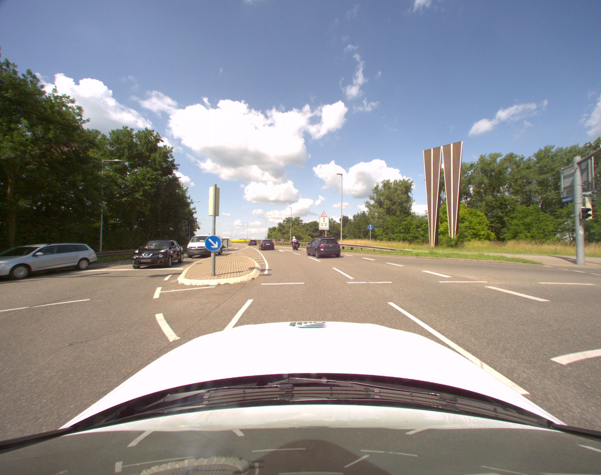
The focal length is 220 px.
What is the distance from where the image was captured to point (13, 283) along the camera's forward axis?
8.51 meters

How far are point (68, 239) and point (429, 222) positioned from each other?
3459cm

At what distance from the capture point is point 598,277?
7815mm

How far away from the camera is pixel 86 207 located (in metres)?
18.9

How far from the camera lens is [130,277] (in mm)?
9217

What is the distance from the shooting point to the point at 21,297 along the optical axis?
19.9 ft

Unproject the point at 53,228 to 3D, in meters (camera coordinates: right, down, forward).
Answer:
(-19.26, -0.58, 17.26)

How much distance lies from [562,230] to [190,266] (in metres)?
75.5

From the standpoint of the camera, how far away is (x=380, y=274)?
8782 millimetres

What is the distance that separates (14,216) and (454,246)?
35.8 meters

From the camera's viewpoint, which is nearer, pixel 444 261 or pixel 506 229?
pixel 444 261

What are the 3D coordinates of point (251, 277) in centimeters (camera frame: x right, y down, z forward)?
(-201, 152, 846)

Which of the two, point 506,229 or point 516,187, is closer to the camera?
point 506,229

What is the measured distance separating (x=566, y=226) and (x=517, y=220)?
11424 mm

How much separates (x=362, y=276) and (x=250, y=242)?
47.6 metres

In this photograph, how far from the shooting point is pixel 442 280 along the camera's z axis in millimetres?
7570

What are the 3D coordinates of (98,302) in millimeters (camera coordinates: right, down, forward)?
(-4950, 1580, 5407)

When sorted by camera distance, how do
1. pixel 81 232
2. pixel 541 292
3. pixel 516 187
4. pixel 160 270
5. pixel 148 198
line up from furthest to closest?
pixel 516 187, pixel 148 198, pixel 81 232, pixel 160 270, pixel 541 292

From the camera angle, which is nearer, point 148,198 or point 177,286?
point 177,286

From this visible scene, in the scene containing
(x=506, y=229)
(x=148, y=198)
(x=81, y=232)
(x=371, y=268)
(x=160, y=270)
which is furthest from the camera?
(x=506, y=229)

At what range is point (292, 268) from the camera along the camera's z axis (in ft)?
36.3

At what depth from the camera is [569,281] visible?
7258 millimetres

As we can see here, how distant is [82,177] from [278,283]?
15528 mm
